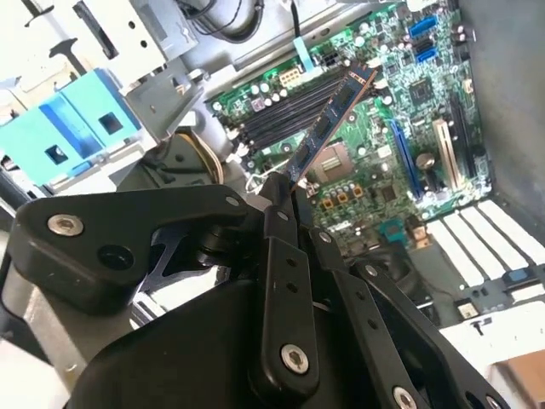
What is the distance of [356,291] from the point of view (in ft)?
0.30

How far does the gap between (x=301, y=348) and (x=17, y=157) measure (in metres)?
0.22

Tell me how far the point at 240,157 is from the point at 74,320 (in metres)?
0.31

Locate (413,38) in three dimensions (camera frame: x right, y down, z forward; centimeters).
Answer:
(13.2, -15.4, 31.1)

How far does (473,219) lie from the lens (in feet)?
1.27

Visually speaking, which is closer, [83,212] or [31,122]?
[83,212]

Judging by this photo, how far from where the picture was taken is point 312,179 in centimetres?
38.6

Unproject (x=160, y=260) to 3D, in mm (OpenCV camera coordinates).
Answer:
(-31, 16, 94)

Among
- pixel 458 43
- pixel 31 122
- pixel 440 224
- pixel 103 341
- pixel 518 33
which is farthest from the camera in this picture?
pixel 440 224

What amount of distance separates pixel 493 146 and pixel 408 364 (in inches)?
13.53

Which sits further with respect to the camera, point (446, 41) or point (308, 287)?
point (446, 41)

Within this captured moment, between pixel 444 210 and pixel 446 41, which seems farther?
pixel 444 210

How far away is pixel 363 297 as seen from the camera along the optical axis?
0.09 meters

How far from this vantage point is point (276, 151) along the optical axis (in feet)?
1.21

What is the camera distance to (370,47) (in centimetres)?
31.6

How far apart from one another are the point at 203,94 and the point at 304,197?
0.791 ft

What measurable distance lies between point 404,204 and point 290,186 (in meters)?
0.30

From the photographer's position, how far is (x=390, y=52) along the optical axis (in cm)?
31.8

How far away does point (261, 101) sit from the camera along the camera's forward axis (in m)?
0.33

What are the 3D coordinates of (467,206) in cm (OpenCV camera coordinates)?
(23.7, 0.3, 40.7)

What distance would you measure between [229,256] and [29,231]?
5.6 centimetres

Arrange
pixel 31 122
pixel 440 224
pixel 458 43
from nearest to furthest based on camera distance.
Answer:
pixel 31 122 → pixel 458 43 → pixel 440 224

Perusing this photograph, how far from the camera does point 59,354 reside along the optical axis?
6.3 cm
